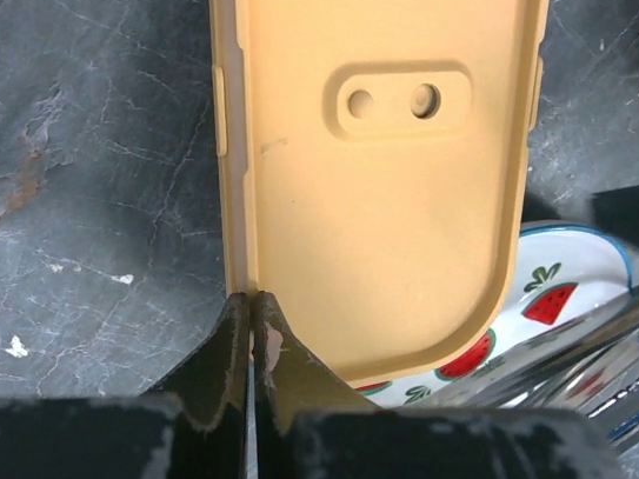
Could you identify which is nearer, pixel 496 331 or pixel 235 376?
pixel 235 376

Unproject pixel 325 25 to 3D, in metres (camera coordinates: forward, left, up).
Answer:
(0.133, -0.001, 0.056)

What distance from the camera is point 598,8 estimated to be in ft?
0.691

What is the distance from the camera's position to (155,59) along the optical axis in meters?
0.145

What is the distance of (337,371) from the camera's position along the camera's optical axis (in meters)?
0.170

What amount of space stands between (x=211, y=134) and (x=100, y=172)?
3.8 cm

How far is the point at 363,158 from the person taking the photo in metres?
0.150

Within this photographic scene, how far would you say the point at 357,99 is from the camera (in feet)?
0.467

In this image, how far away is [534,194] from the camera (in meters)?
0.257

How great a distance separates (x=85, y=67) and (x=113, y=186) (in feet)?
0.127

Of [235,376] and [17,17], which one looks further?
[17,17]

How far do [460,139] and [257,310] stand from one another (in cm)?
8.5

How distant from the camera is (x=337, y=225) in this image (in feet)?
0.500

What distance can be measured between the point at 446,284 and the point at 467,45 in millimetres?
76

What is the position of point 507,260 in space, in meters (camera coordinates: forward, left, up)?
(0.182, -0.063, -0.007)

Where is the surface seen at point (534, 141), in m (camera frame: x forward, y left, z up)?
(0.236, -0.094, 0.043)

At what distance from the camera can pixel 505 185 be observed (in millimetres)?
176

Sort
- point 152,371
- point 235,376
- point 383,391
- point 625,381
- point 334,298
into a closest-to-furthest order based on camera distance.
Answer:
point 235,376
point 334,298
point 152,371
point 383,391
point 625,381

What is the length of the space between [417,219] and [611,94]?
0.451 ft

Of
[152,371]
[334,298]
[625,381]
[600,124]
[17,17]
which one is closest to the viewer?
[17,17]

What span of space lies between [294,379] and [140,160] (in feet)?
0.345

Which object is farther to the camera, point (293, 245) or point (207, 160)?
point (207, 160)

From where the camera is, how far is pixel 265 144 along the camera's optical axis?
0.444ft
